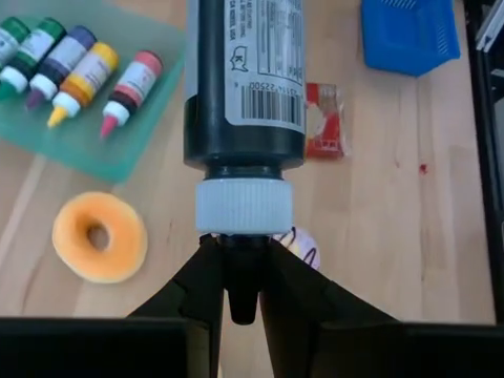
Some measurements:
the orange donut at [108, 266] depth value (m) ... 0.325
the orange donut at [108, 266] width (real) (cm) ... 9.6
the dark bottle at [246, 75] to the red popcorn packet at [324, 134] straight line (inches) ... 14.5
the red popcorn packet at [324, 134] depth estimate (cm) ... 43.2
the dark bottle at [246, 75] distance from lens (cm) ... 9.3
